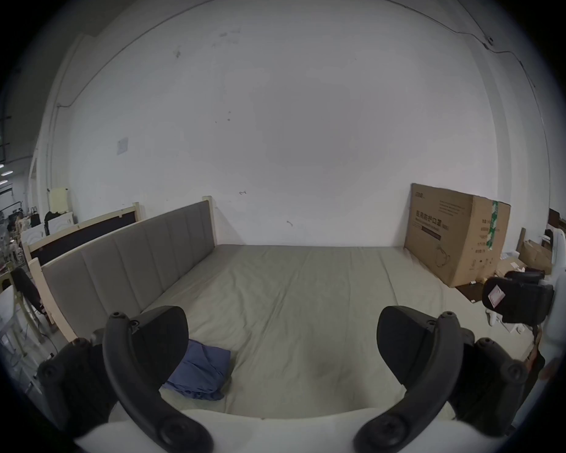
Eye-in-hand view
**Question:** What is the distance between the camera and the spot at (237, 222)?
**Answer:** 1262 millimeters

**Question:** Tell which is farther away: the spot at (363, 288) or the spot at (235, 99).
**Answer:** the spot at (235, 99)

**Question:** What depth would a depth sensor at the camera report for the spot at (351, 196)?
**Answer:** 1128 millimeters

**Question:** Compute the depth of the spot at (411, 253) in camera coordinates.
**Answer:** 1026 millimeters

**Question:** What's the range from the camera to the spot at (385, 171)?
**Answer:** 1048 millimeters

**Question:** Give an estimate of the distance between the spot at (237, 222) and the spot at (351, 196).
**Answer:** 838 millimeters

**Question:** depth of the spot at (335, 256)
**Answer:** 1069 millimeters

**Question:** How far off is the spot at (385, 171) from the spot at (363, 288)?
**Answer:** 822 millimeters

